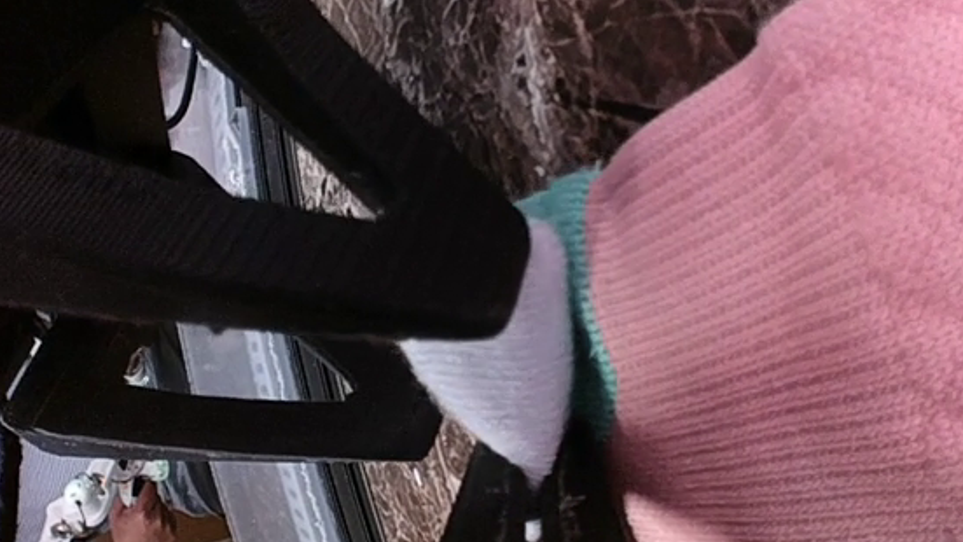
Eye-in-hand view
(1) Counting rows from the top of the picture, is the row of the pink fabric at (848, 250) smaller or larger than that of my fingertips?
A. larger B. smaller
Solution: B
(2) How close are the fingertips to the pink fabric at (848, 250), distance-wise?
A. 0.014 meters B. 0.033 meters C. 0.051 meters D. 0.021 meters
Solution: C
